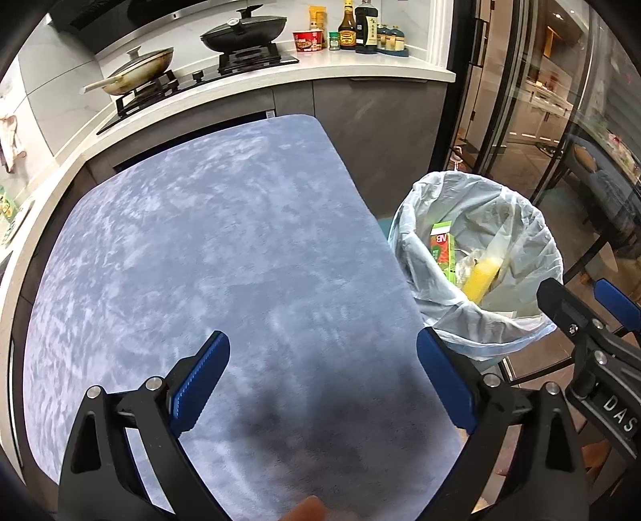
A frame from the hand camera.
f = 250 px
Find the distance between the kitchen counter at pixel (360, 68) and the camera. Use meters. 0.562
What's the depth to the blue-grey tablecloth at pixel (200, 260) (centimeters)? 25.2
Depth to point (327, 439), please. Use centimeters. 15.0
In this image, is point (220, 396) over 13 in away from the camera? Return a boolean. False
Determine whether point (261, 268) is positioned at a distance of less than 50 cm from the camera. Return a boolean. True
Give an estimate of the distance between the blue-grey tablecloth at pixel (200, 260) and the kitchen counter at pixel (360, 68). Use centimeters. 69.3
